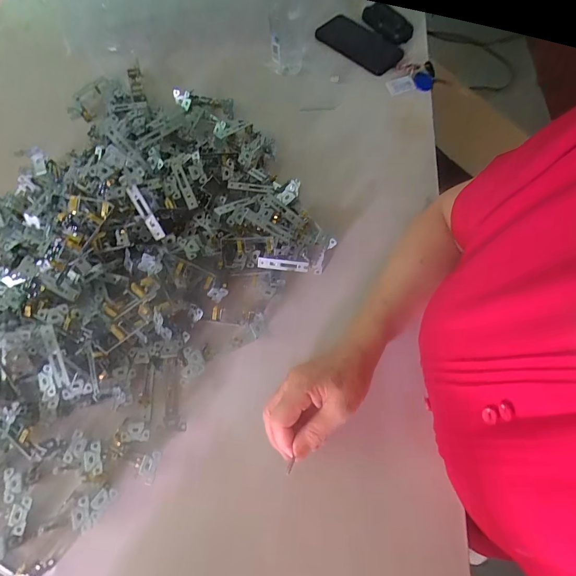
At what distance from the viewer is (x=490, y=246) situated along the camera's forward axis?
278 mm

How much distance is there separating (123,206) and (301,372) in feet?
1.040

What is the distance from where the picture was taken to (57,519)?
379 mm

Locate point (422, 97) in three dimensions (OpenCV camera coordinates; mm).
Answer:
(242, -344, 612)

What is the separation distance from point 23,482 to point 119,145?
1.335 ft

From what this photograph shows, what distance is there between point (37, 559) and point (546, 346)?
0.519 m

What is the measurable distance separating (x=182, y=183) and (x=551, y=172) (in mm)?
401

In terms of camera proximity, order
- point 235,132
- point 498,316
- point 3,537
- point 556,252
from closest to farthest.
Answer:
point 556,252, point 498,316, point 3,537, point 235,132

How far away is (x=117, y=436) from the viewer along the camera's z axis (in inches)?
15.35

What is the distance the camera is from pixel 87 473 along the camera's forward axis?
0.379 m

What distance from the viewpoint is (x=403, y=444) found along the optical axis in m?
0.413

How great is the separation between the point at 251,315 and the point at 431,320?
0.720ft

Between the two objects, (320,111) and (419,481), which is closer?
(419,481)

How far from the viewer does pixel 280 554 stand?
1.251ft

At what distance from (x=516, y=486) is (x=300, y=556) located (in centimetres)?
26.8

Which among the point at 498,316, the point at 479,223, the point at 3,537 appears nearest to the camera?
the point at 498,316

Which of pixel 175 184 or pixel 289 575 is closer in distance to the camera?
pixel 289 575

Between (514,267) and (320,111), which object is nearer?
(514,267)

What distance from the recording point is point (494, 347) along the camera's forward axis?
0.246 metres

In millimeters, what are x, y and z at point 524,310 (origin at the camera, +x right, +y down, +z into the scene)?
(161, 15, 231)

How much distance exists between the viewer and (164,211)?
44.4 cm

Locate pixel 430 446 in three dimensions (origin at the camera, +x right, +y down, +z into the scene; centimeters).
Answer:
(17.0, 19.0, 40.7)

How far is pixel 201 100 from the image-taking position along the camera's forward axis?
58.0 cm
